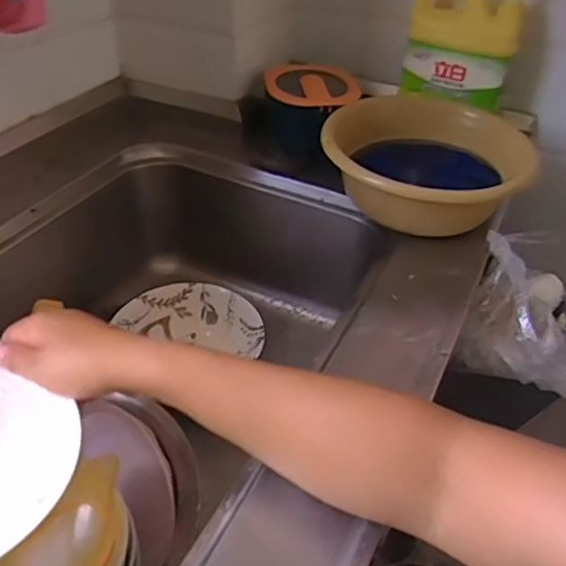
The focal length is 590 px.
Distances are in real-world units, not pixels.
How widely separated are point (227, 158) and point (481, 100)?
13.93 inches

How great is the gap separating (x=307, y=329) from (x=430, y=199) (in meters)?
0.28

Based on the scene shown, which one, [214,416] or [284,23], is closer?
[214,416]

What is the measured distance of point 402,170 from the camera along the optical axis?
2.577 ft

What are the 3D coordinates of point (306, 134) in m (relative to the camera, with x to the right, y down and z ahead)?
(0.031, -0.198, 0.782)

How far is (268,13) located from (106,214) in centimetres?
45.2

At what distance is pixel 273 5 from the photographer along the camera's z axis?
0.99 m

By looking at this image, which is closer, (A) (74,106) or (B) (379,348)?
(B) (379,348)

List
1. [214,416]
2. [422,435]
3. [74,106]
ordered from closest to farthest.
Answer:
[422,435] < [214,416] < [74,106]

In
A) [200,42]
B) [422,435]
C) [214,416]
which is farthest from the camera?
[200,42]

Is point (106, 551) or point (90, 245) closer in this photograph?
point (106, 551)

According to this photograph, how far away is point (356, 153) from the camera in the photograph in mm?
808

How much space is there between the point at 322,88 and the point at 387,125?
0.10m

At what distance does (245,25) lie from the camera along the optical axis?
30.80 inches

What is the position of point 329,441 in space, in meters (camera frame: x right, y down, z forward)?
(0.030, 0.102, 0.386)

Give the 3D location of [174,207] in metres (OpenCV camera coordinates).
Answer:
(-0.156, -0.109, 0.854)

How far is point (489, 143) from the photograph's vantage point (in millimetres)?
731

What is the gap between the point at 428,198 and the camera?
0.61 m

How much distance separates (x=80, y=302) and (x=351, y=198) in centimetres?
44.8

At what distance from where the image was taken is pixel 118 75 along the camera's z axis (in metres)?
0.89

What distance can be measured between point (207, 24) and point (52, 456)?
0.60 m

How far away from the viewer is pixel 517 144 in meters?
0.70

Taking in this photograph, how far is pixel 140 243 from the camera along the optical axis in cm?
88.7
